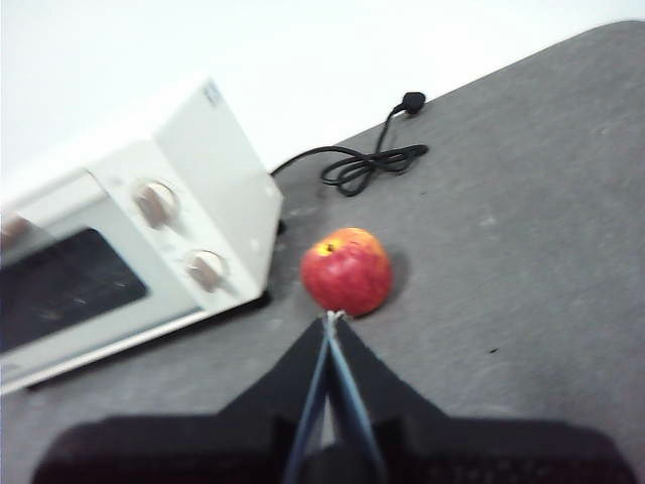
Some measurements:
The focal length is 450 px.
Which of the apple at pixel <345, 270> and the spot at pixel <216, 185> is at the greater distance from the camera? Farther: the spot at pixel <216, 185>
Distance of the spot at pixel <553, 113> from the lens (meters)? It's 0.537m away.
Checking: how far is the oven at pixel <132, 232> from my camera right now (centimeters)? The camera is 39.8cm from the oven at pixel <132, 232>.
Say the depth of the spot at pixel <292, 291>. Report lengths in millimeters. Its depth is about 475mm.
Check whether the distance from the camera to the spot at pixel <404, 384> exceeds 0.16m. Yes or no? No
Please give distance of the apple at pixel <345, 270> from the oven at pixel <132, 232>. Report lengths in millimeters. Straight line: 190mm.
